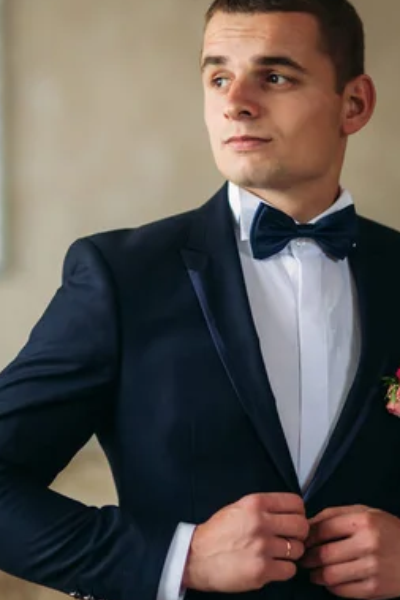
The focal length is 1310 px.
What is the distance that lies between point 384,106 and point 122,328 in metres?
2.39

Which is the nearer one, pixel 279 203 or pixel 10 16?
pixel 279 203

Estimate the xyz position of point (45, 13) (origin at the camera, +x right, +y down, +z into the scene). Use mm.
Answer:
(-416, -768, 3499)

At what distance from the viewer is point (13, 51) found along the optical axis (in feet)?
11.5

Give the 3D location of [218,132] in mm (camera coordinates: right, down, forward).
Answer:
(21, -186, 1448)

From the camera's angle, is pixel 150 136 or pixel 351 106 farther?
pixel 150 136

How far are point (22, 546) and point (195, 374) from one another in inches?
10.3

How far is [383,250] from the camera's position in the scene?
163cm

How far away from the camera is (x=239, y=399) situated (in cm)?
141

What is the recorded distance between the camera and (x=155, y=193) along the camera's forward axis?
11.7 feet

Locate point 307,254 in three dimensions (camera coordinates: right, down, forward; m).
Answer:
(0.13, -0.05, 1.57)

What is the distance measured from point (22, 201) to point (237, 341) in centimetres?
215

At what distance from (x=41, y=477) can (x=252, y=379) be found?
251 millimetres

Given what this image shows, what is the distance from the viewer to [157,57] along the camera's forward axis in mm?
3546

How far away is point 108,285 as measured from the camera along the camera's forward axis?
4.73 ft

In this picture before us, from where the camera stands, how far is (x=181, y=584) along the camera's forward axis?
1343 millimetres

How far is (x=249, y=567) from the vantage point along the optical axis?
1303mm

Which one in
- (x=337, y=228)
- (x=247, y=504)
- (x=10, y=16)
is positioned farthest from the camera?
(x=10, y=16)

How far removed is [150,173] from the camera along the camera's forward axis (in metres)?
3.56

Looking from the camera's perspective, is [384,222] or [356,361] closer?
[356,361]

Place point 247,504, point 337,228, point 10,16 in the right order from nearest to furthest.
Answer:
point 247,504 → point 337,228 → point 10,16

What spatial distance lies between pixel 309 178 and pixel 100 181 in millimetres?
2074

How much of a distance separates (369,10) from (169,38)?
1.90ft
